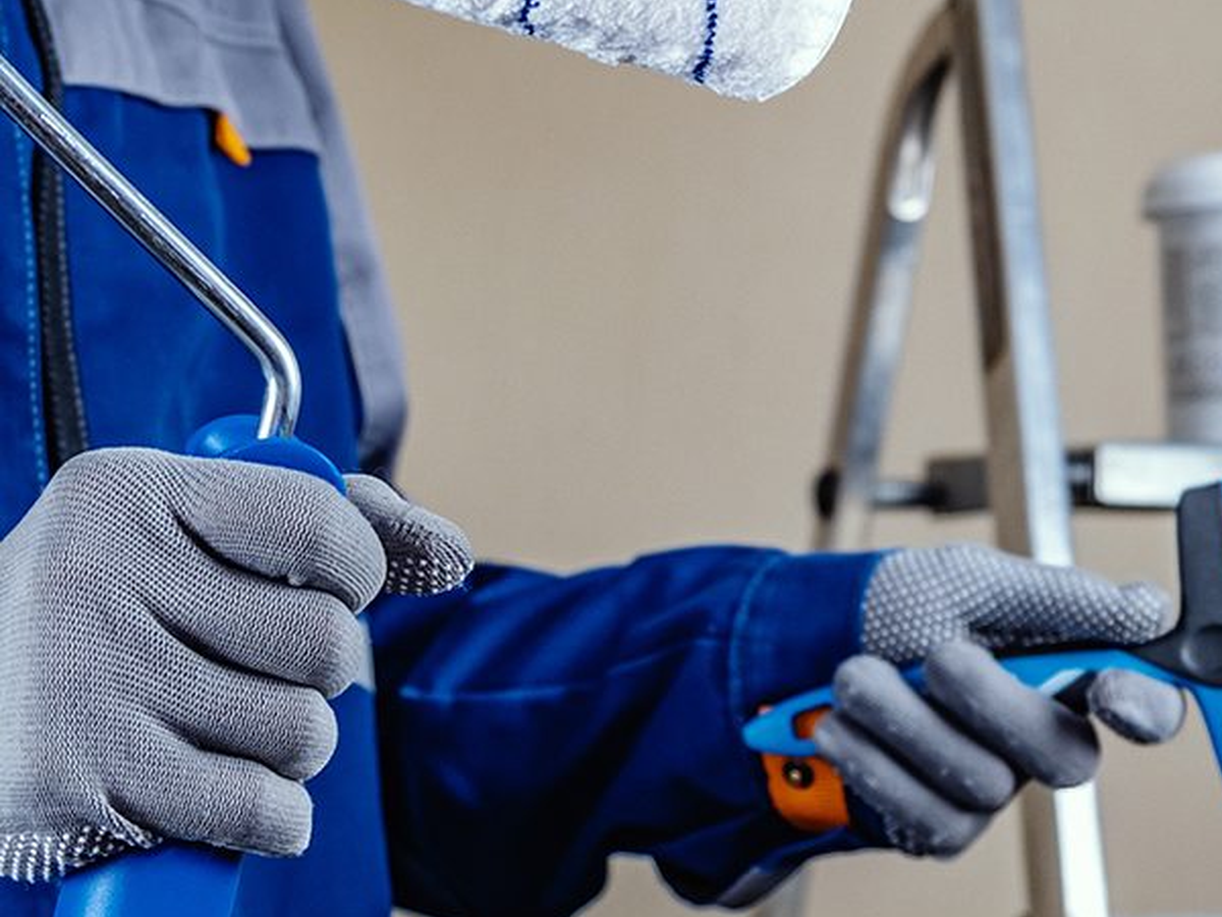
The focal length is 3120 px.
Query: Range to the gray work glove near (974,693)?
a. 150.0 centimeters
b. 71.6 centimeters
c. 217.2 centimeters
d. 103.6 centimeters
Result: d
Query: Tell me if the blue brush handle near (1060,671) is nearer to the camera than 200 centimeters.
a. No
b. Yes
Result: b
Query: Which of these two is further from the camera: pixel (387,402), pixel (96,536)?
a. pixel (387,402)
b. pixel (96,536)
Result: a
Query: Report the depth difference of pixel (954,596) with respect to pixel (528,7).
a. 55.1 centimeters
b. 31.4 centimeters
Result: b
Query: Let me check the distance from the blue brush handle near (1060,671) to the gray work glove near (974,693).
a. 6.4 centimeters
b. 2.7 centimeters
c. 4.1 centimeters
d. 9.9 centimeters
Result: c
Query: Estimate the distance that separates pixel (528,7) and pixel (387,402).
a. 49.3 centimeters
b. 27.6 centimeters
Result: a
